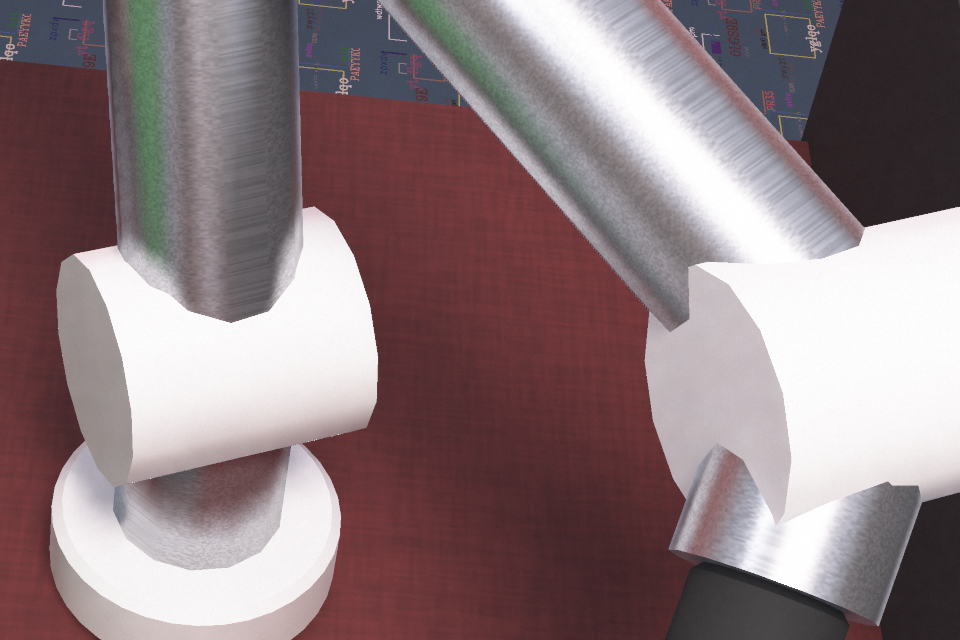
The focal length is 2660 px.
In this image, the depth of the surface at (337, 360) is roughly 973 mm.
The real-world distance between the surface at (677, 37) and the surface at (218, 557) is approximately 325 mm.
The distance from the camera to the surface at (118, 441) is 968 mm.
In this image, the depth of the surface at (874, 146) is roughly 1200 mm.
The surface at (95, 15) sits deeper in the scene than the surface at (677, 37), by 1902 mm.
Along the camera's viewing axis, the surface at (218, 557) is 1037 mm out.
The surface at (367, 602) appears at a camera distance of 1086 mm.
